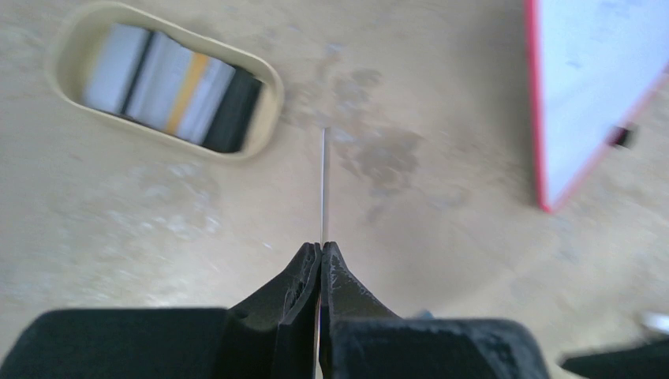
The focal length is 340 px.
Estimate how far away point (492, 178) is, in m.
0.399
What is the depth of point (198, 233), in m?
0.326
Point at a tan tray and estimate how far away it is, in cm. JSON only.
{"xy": [75, 49], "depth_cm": 32.3}
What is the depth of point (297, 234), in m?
0.345
